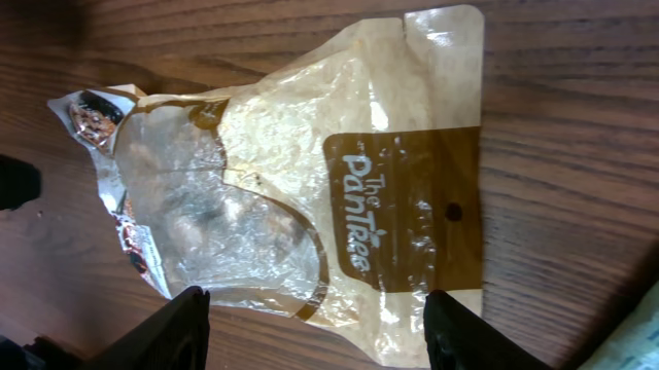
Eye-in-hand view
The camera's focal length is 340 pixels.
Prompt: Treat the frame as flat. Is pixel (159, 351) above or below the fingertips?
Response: below

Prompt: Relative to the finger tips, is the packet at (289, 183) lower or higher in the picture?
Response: higher

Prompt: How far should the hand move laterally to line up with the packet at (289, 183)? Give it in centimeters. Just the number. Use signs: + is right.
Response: -1.7

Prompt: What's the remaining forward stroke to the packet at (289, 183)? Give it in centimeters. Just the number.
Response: 6.3

